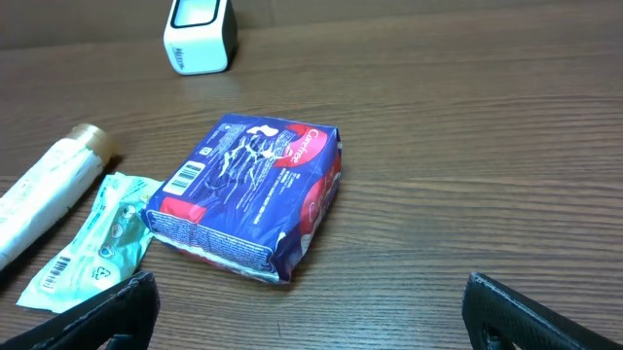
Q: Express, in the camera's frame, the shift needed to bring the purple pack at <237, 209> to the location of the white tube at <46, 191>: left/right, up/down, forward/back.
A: 19.2 cm to the left; 0.8 cm up; 7.1 cm forward
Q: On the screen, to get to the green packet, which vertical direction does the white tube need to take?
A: down
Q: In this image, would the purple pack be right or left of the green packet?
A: right
